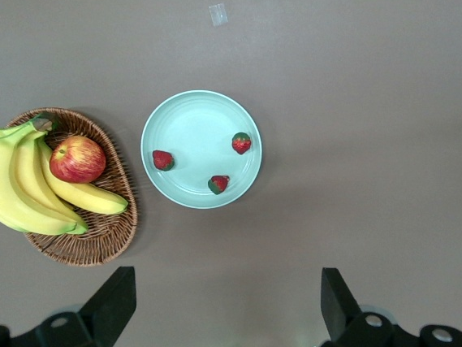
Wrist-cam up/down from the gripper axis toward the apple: up
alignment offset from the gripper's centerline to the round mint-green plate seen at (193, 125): left by 8.4cm and up by 8.0cm
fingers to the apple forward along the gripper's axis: 31.3cm
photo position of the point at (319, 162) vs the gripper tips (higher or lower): higher
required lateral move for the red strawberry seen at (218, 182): left
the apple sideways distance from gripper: left by 24.9cm
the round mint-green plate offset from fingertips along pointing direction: 37.3cm
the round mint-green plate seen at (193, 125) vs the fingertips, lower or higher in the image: higher
